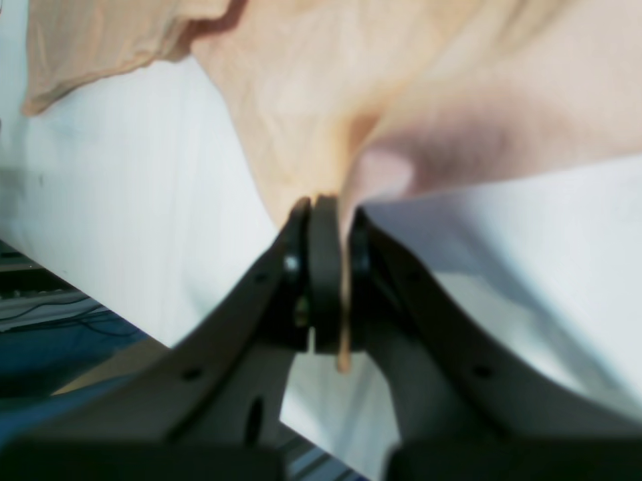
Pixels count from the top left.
- What's the depth of the spot at pixel column 412, row 276 in this frame, in mm? Leave out the unit.
= 83
- Please report the distance between the lens and the spot at pixel column 585, row 353. (Unit: mm) Leave out the unit.
= 121
- Is the spot at pixel column 565, row 284 or the spot at pixel column 28, row 360 the nearer one?
= spot at pixel column 565, row 284
- What's the distance to the spot at pixel column 87, row 338 from the camera position, in mm? Leave out the unit.
= 1000
- Quick one: depth of the spot at pixel column 67, row 300, in mm? Leave out the unit.
= 972
